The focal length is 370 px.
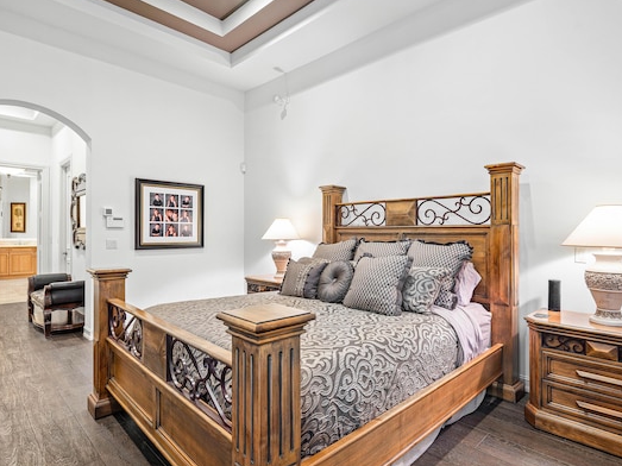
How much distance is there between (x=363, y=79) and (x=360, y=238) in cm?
168

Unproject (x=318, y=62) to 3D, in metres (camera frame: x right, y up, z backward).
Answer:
(0.09, 1.95, -4.31)

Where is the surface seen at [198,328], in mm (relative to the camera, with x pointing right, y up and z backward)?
(-578, -494, -1938)

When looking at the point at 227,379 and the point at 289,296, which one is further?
the point at 289,296

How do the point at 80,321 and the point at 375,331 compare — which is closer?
the point at 375,331

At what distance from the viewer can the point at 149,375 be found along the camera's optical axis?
1.90 m

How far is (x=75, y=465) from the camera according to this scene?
191 cm

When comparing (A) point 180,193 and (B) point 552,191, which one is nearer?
(B) point 552,191

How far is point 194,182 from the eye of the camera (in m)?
4.91

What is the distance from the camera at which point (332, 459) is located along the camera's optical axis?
4.28 feet

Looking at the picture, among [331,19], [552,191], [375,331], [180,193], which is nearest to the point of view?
[375,331]

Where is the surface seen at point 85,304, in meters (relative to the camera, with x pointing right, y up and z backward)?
(-2.70, -0.87, -4.59)

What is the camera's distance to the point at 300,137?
14.9ft

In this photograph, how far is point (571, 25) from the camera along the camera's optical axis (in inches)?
98.1

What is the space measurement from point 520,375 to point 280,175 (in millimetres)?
3423

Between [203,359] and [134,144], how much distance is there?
3617 millimetres

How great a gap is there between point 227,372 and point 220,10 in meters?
3.82

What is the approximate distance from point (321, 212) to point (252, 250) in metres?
1.40

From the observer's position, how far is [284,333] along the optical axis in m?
1.08

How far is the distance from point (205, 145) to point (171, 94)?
704 mm

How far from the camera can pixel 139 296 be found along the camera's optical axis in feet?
14.6

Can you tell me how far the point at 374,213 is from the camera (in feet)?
12.2

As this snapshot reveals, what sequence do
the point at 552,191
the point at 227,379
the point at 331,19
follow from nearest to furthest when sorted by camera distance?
the point at 227,379
the point at 552,191
the point at 331,19
